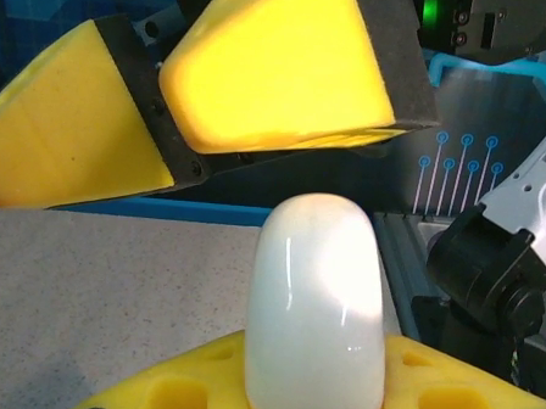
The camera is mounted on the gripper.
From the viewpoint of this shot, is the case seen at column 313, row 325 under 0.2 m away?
yes
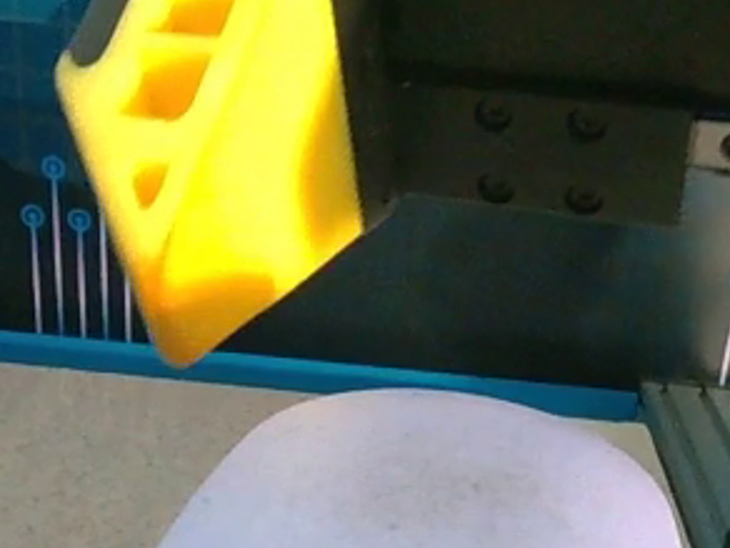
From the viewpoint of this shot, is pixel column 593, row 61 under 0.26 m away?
yes
